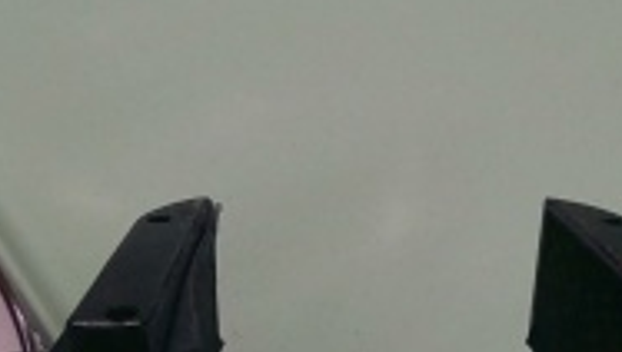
### Find the depth of point [34, 303]. A rough figure will do. Reply in plain English.
Maybe 175 millimetres.

### I'm trying to figure out if point [503, 217] or point [447, 24] is closer to the camera. Which? Reply in plain English.
Point [503, 217].

### Give me the depth of point [251, 147]. A rough figure will do. Reply in plain English.
It's about 218 millimetres away.

### what depth is point [274, 31] at
A rough figure will do. Reply in plain English.
244 millimetres from the camera.

### So how far away from us is point [510, 303] in this picture? A rough figure will do. Reply in plain English.
I'd estimate 203 millimetres.

